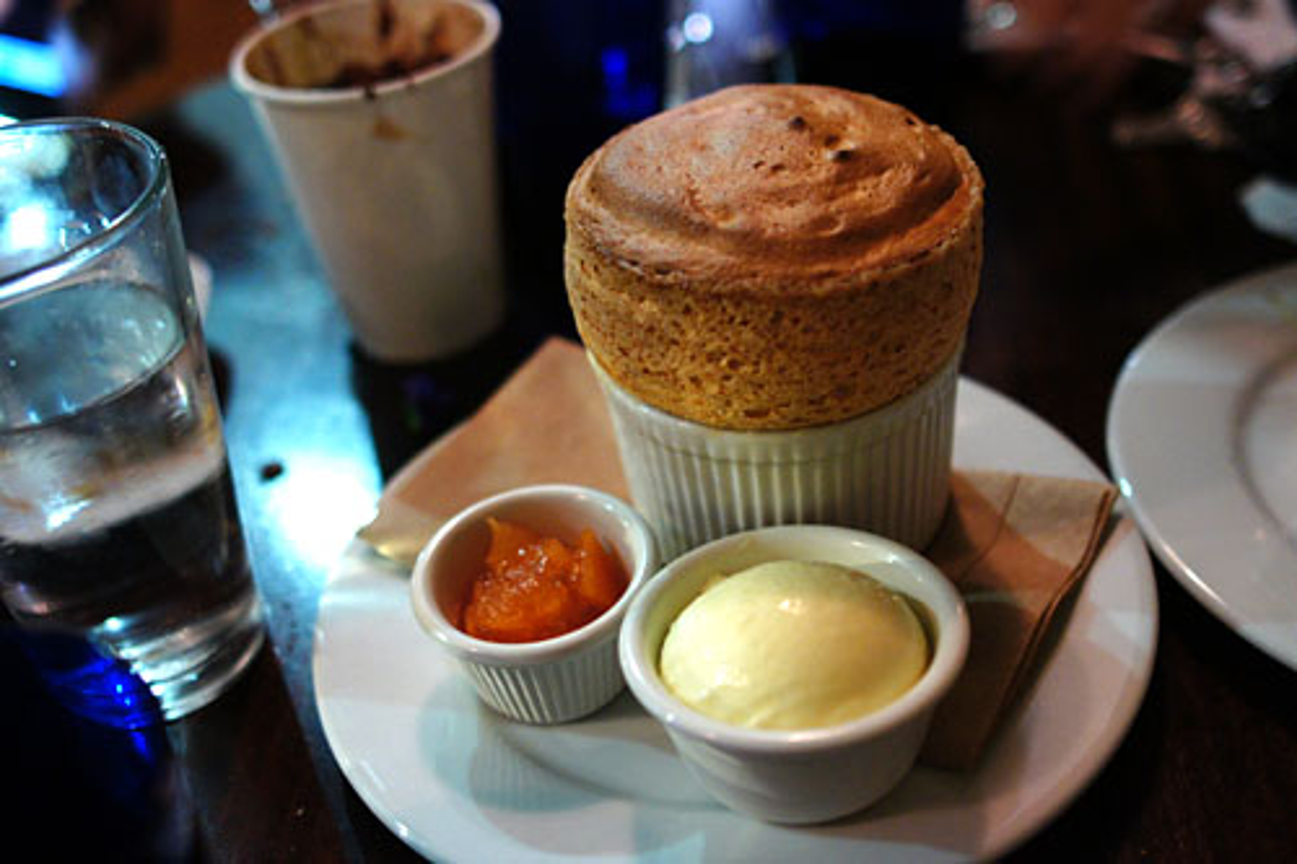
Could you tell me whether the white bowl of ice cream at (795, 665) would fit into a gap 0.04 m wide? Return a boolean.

false

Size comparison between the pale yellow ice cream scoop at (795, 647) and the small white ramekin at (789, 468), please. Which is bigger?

the small white ramekin

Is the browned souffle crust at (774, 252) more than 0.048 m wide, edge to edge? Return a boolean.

true

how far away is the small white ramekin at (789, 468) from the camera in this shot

around 0.470 m

